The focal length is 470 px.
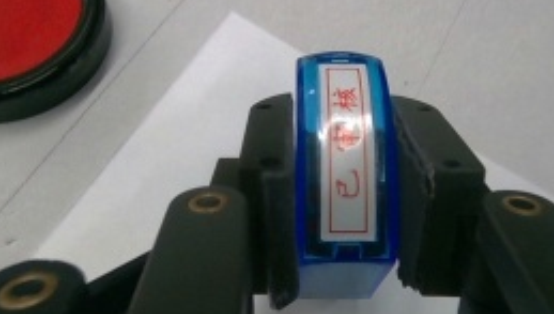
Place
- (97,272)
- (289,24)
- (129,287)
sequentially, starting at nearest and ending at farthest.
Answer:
1. (129,287)
2. (97,272)
3. (289,24)

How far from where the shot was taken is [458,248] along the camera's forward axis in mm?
83

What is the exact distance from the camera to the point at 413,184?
85 millimetres

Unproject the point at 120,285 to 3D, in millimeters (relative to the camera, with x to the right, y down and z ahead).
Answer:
(-24, 20, 74)

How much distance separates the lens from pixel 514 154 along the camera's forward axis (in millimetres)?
160

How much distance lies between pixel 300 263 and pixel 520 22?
15.3 centimetres

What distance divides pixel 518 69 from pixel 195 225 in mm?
155

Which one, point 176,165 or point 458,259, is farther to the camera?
point 176,165

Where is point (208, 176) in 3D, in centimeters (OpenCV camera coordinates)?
(-2.1, 0.6, 14.7)

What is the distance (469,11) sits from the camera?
18.5 centimetres

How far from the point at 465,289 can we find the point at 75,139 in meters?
0.121

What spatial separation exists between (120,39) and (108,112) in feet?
0.093

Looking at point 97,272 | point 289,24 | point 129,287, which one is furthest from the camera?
point 289,24

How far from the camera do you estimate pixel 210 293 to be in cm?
5.9

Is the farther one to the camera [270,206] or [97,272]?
[97,272]

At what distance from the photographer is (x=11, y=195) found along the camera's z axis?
0.140 m

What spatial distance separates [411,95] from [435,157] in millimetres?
89

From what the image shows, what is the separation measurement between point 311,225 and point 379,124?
2.3 centimetres

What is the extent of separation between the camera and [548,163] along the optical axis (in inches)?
6.31

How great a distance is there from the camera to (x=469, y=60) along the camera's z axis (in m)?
0.175

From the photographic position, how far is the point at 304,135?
87 millimetres

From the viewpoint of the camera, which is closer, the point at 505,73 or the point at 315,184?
the point at 315,184

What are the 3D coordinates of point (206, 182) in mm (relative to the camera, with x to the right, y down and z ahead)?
(-22, 8, 146)
